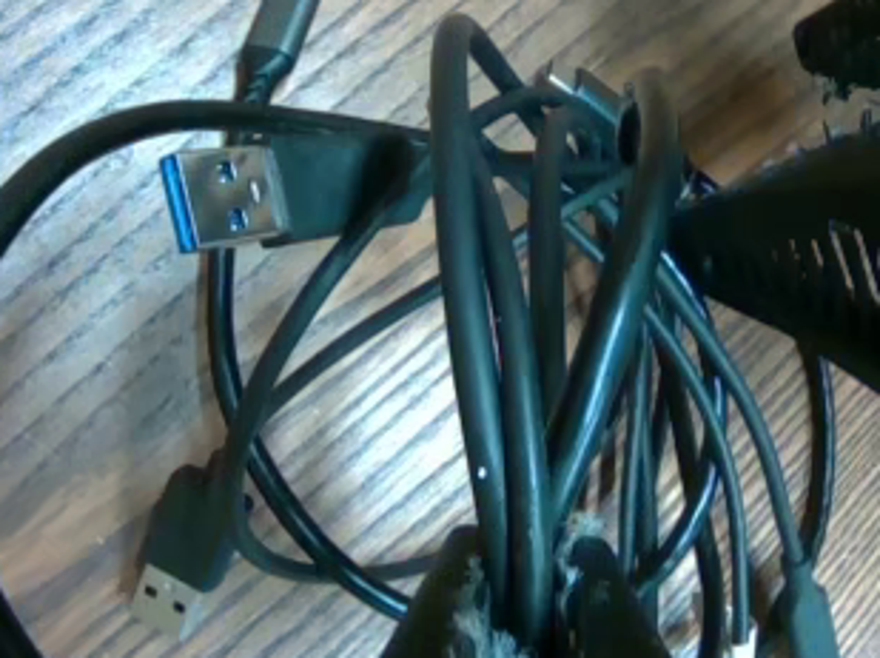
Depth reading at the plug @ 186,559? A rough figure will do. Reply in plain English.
The z-distance from the camera to the plug @ 186,559 is 17 centimeters.

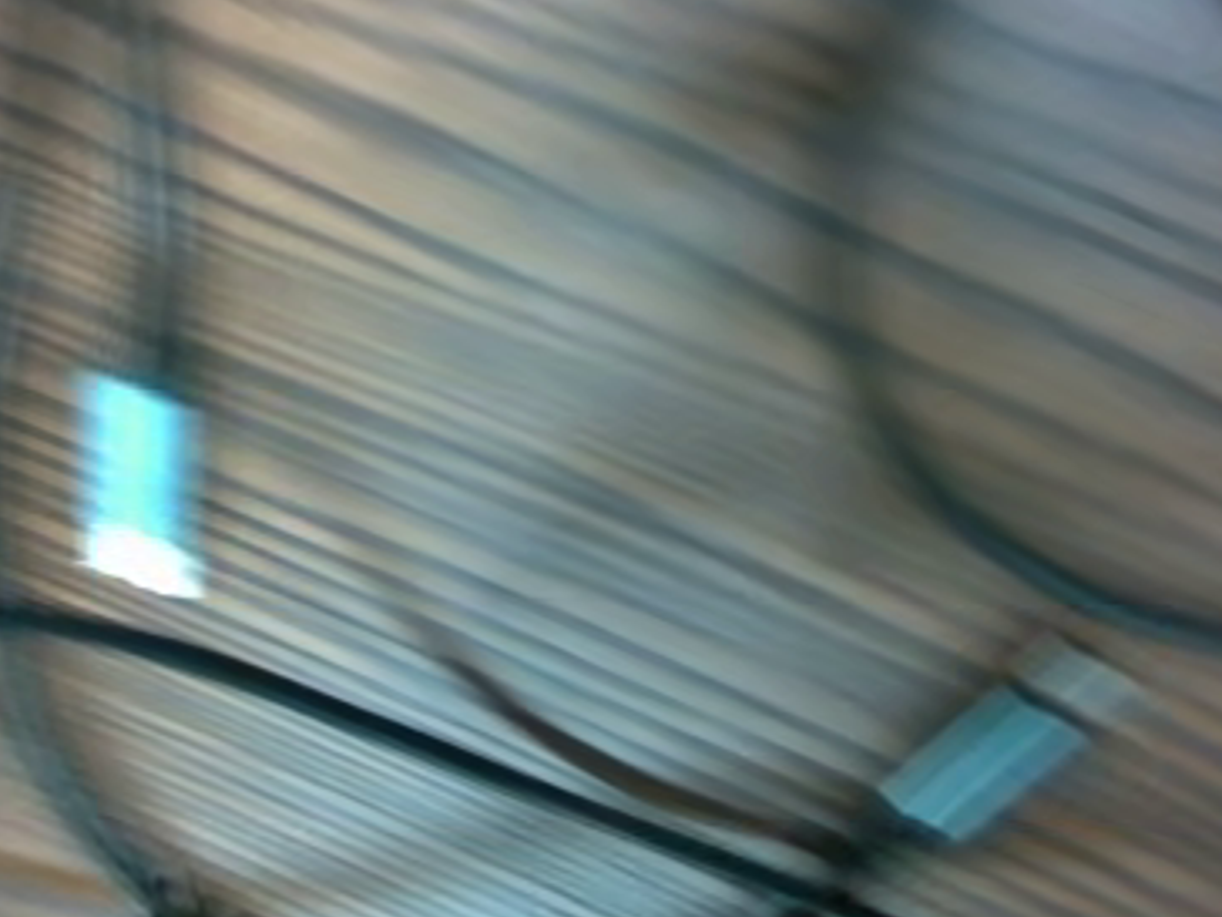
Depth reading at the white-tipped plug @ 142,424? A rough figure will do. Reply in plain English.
The z-distance from the camera to the white-tipped plug @ 142,424 is 14 centimeters.

